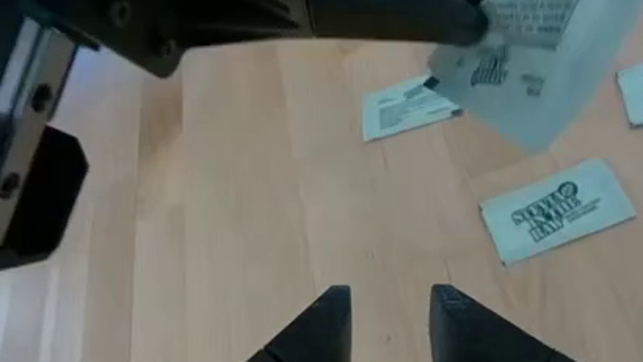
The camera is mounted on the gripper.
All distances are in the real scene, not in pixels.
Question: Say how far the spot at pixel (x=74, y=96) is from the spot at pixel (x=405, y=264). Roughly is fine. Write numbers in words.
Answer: four hundred thirteen millimetres

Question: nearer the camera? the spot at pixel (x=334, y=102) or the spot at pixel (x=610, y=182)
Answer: the spot at pixel (x=610, y=182)

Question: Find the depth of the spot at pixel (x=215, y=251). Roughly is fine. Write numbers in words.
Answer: three hundred thirty-five millimetres

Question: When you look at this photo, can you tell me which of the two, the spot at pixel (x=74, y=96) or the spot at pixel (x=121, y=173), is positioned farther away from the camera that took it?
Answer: the spot at pixel (x=74, y=96)

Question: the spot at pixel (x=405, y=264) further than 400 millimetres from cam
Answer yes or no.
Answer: no

